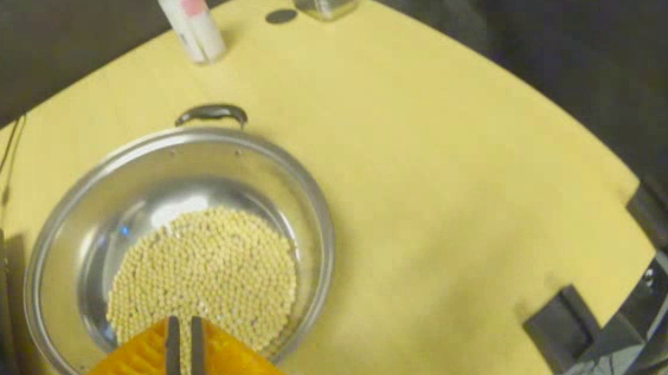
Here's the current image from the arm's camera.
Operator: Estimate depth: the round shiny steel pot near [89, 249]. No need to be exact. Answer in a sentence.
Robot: That's 320 mm.
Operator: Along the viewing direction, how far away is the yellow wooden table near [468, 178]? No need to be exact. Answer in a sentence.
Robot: The yellow wooden table near [468, 178] sits about 374 mm away.
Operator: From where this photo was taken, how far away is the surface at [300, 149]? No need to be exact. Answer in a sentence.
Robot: It's roughly 415 mm from the lens.
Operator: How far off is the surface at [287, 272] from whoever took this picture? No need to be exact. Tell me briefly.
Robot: Estimated at 316 mm.
